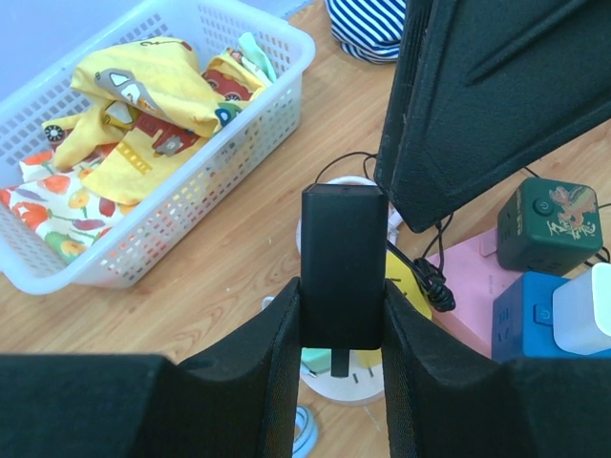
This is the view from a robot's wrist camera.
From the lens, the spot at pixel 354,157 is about 466 mm away.
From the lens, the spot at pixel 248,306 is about 406 mm away.
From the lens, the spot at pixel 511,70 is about 86 mm away.
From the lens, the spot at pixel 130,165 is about 478 mm away.
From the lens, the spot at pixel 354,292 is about 121 mm away.
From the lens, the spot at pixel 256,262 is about 429 mm away.
